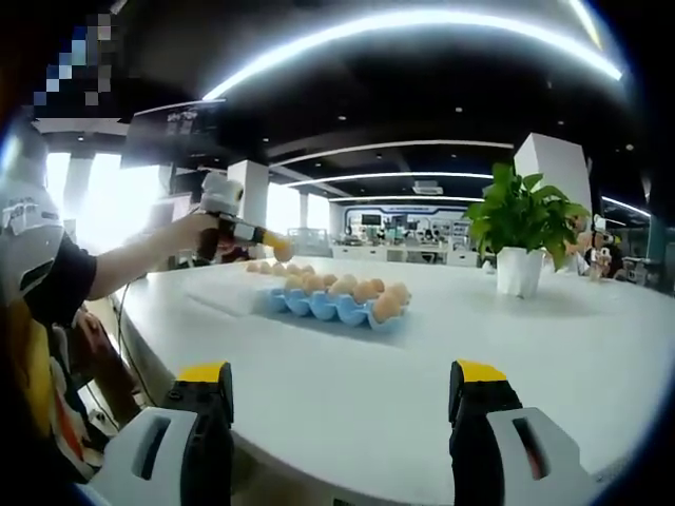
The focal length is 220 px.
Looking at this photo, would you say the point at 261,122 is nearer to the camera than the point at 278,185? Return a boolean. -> true
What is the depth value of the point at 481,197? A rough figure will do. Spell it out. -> five hundred one centimetres
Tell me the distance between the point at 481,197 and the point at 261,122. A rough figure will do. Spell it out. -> five hundred forty-eight centimetres
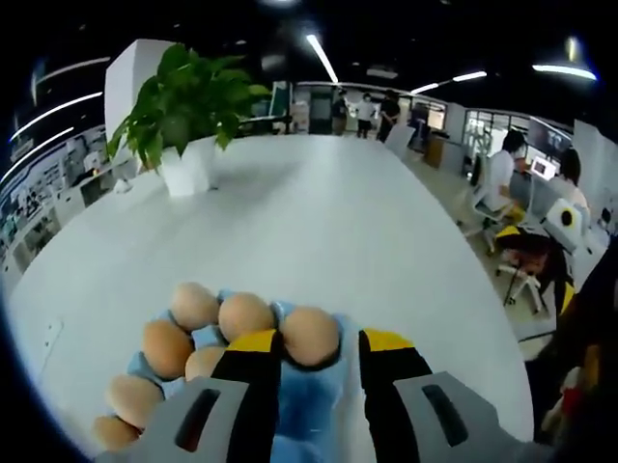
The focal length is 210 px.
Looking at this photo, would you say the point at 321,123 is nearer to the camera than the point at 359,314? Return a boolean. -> false
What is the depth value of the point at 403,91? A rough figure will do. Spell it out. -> four hundred seventy-one centimetres
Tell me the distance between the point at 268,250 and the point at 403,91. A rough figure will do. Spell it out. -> six hundred eighty-eight centimetres
